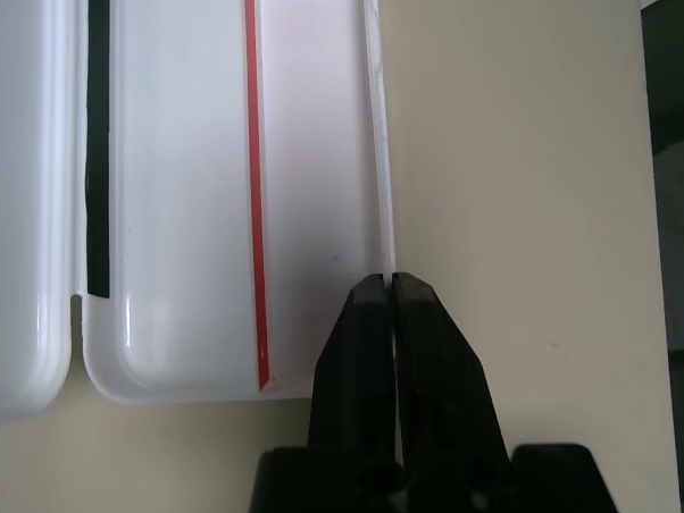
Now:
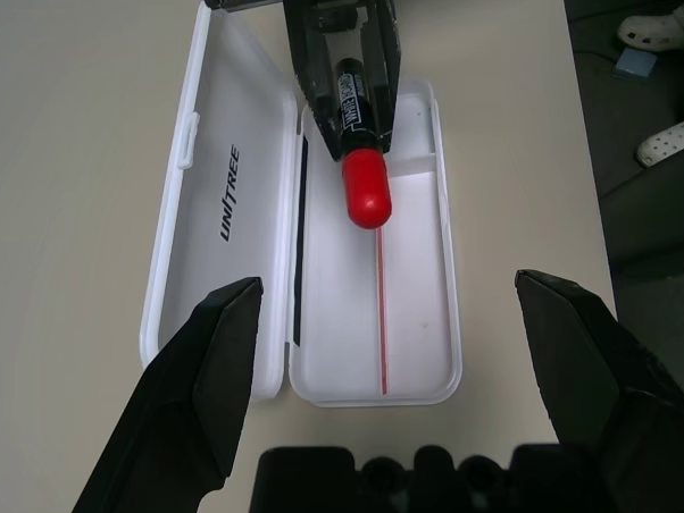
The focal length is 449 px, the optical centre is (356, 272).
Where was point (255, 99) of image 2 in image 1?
out of view
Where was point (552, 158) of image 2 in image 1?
out of view
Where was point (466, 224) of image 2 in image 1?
[412, 69]
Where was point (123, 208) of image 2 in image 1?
out of view
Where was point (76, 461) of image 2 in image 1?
out of view
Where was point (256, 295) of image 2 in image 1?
on the gripper
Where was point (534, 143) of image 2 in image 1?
out of view
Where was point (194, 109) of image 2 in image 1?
out of view
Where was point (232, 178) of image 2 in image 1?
out of view
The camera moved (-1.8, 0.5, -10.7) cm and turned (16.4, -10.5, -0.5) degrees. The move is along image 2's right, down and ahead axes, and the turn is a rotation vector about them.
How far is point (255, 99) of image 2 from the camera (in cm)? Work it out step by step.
Same point in image 1: out of view, so can't triangulate
Depth by eye ≈ 26.0 cm
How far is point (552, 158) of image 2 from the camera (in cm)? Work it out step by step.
Same point in image 1: out of view, so can't triangulate
Depth by eye ≈ 25.4 cm
